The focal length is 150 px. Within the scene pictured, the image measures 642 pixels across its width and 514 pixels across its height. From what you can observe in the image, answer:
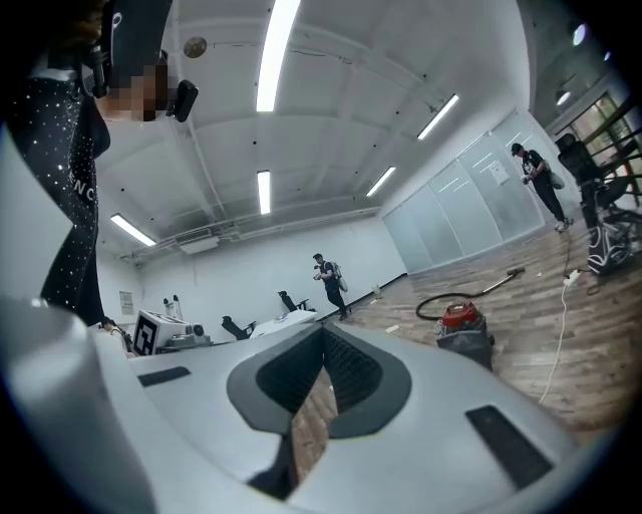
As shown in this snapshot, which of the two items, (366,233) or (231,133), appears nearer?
(231,133)

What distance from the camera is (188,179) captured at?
2158 millimetres

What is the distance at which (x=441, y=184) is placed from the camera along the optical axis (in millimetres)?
3524

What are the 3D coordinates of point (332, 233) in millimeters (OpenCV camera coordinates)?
(358, -724, 5349)

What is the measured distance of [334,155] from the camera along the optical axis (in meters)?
3.543

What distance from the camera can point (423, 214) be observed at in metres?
4.375

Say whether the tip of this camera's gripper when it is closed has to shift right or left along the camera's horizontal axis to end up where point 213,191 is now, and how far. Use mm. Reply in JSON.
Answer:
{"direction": "left", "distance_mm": 2631}

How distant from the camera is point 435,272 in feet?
12.717

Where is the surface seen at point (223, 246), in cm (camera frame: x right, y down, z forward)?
(-304.5, -22.2, 416.8)

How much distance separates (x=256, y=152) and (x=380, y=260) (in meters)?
5.195

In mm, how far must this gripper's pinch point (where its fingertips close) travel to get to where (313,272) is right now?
4660

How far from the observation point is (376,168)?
4.623m

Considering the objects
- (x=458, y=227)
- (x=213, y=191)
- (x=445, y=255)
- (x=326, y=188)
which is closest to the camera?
(x=213, y=191)

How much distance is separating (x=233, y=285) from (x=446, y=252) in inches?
258.09

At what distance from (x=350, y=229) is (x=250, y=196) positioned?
3614 millimetres

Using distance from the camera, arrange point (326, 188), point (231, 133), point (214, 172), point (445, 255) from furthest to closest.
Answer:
1. point (326, 188)
2. point (445, 255)
3. point (214, 172)
4. point (231, 133)

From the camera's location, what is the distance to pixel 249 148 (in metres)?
2.541

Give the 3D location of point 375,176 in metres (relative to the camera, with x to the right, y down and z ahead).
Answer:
(1.955, -2.853, 5.062)

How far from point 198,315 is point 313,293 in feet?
11.329

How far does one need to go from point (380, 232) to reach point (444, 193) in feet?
9.305

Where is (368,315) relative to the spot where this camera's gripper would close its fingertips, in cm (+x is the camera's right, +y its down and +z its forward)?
(101.7, 130.5, 300.2)

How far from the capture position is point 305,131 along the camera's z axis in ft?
8.912

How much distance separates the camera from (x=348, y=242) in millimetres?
5415

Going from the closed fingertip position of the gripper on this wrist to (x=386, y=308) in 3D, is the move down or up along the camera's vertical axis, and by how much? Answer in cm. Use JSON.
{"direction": "down", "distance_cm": 112.6}

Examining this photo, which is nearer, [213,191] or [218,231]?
[213,191]

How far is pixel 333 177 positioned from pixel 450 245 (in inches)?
170.40

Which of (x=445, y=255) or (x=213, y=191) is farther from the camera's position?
(x=445, y=255)
